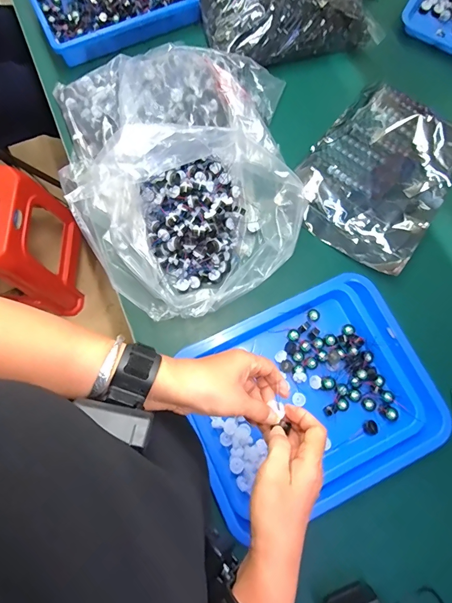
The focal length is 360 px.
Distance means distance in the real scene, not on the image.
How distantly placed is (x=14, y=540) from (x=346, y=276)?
564 mm

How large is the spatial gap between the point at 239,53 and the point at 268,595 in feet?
2.692

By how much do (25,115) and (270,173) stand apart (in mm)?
908

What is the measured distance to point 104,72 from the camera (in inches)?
25.40

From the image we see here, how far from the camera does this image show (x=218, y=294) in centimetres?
58.5

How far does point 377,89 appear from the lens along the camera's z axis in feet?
2.333

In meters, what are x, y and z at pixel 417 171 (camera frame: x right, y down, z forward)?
(0.348, -0.237, 0.651)

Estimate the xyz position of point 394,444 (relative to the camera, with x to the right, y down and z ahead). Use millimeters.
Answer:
(257, 218, 574)

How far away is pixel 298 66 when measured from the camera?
0.763 meters

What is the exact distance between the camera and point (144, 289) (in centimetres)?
60.8

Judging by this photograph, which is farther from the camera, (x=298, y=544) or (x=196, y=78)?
(x=196, y=78)

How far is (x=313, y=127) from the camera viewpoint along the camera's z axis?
2.880 ft

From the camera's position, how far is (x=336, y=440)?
0.581 m

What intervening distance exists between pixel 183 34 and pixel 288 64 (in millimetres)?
246

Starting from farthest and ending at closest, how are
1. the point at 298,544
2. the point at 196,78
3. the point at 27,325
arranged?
the point at 196,78 → the point at 298,544 → the point at 27,325

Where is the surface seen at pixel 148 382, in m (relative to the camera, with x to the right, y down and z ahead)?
(-0.069, 0.071, 0.315)

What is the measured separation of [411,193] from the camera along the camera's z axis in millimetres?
658

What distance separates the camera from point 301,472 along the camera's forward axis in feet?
1.100

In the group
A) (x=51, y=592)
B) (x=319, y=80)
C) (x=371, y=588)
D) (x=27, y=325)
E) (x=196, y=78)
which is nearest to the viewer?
(x=51, y=592)

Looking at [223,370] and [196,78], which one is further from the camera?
[196,78]

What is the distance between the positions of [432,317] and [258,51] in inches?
24.70

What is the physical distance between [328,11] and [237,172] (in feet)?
1.302

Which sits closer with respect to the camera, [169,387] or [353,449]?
[169,387]
